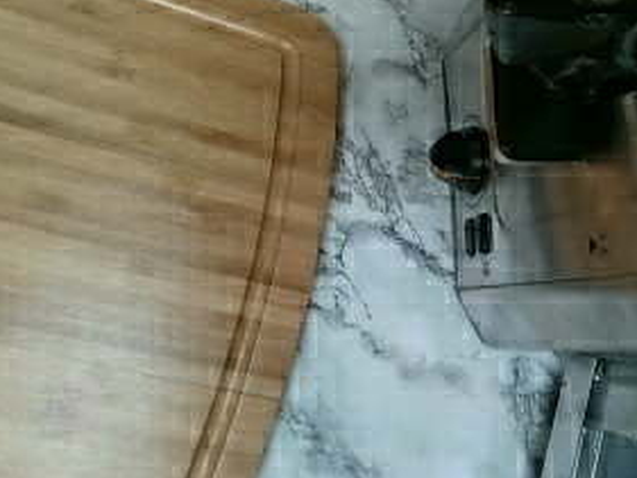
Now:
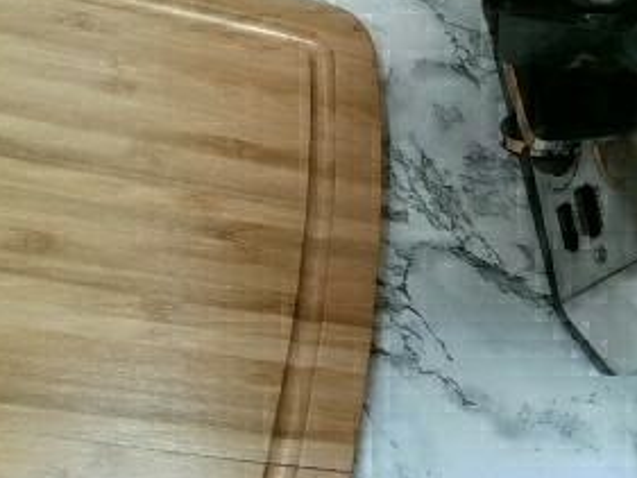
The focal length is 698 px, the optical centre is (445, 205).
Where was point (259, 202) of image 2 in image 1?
[229, 184]
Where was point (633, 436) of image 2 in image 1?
[501, 386]
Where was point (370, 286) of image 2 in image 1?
[312, 260]
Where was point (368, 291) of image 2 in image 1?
[310, 264]
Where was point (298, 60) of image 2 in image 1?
[272, 60]
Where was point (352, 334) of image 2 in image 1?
[293, 297]
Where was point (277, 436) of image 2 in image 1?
[227, 369]
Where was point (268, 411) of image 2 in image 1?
[222, 350]
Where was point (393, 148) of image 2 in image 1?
[346, 137]
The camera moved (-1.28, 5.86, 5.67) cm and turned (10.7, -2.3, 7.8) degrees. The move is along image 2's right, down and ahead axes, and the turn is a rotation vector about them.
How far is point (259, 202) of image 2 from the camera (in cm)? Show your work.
Match in image 1: (229, 184)
Lens distortion: small
With the camera's turn undone = (229, 184) rotated by (-10.7, 2.3, -7.8) degrees = (264, 342)
Parallax in y = 342 - 202 = 140 px
Pixels from centre = 342 - 205 = 137 px
Depth = (focal length * move down - pixels from centre * move ahead) / parallax = (698 * 5.86 - 137 * 5.67) / 140 = (4090.28 - 776.79) / 140 = 3313.49 / 140 = 23.7 cm
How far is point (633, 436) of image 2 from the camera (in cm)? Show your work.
Match in image 1: (501, 386)
Lens distortion: small
With the camera's turn undone = (501, 386) rotated by (-10.7, 2.3, -7.8) degrees = (569, 523)
Parallax in y = 523 - 436 = 87 px
Pixels from centre = 523 - 205 = 318 px
Depth = (focal length * move down - pixels from centre * move ahead) / parallax = (698 * 5.86 - 318 * 5.67) / 87 = (4090.28 - 1803.06) / 87 = 2287.22 / 87 = 26.3 cm
